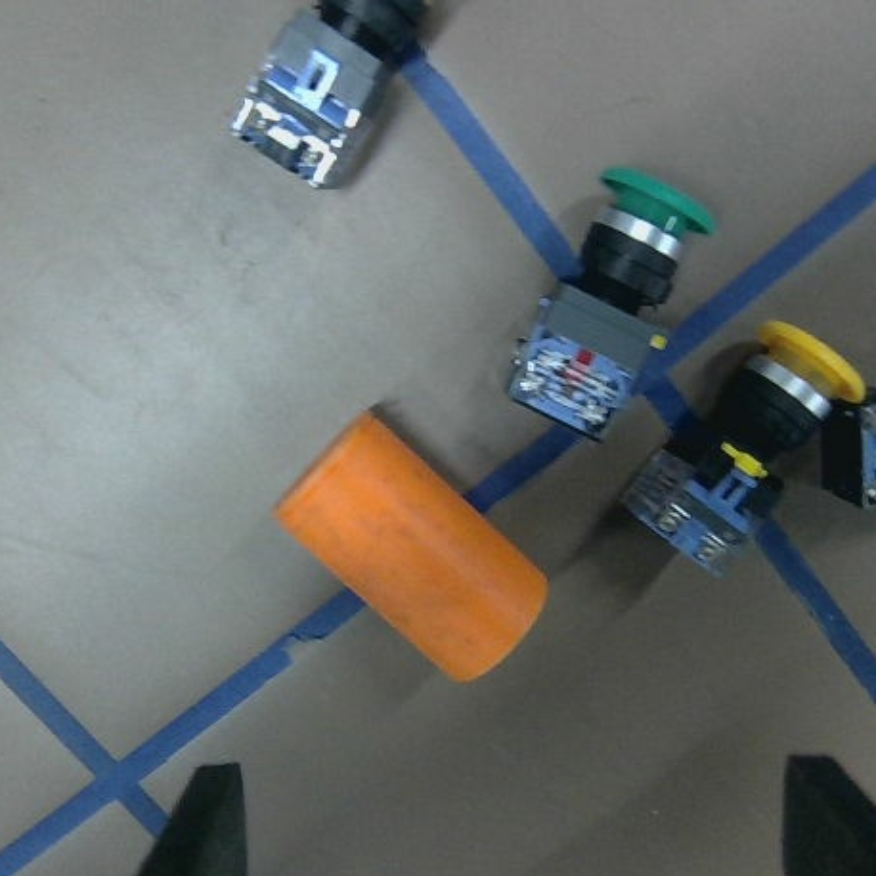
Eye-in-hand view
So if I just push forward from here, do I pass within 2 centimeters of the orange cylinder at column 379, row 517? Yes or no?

no

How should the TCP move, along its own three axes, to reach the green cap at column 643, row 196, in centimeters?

Shift 4.7 centimeters to the right, 12.3 centimeters up and 11.5 centimeters forward.

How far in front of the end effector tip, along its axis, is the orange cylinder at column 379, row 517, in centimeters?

Still 10.4 centimeters.

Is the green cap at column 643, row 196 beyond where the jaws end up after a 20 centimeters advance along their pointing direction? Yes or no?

no

